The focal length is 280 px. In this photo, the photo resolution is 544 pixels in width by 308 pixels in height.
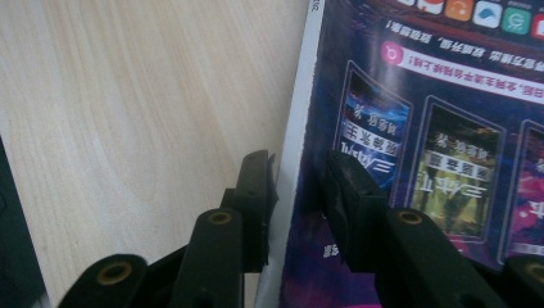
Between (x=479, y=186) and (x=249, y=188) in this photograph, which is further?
(x=479, y=186)

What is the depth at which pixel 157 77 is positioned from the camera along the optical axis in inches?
6.00

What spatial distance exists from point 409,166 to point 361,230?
8.2 centimetres

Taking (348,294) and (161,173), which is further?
(161,173)

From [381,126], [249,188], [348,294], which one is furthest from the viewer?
[381,126]

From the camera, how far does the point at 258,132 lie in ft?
0.489

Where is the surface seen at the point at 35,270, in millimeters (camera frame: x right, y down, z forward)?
(-120, 59, 141)

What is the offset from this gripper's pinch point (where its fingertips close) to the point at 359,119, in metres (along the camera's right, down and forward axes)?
(0.035, -0.023, 0.024)

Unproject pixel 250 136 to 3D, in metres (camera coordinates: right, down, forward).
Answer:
(-0.011, -0.009, 0.149)

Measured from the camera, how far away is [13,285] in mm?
140

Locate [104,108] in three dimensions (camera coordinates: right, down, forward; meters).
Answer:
(-0.090, -0.025, 0.150)

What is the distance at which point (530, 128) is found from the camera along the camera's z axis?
0.147 metres

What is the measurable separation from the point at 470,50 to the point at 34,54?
9.49 inches

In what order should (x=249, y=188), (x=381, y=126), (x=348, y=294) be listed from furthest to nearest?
(x=381, y=126) > (x=348, y=294) > (x=249, y=188)

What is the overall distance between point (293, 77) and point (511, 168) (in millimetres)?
123

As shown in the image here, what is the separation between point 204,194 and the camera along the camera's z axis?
145 millimetres

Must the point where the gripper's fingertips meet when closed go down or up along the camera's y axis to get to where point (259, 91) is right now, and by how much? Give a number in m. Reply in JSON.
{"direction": "up", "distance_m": 0.040}

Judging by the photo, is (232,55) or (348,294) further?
(232,55)

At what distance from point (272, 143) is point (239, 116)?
0.076ft

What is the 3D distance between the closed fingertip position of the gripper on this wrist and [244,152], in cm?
4.3

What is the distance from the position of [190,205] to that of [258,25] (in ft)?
0.347

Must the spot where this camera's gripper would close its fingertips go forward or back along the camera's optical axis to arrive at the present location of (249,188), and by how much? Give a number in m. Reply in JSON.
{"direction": "back", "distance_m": 0.033}

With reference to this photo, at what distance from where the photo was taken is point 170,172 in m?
0.146

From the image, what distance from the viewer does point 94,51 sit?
15.4cm

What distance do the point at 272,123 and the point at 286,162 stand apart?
60mm

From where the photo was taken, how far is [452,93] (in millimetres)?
148

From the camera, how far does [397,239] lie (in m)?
0.061
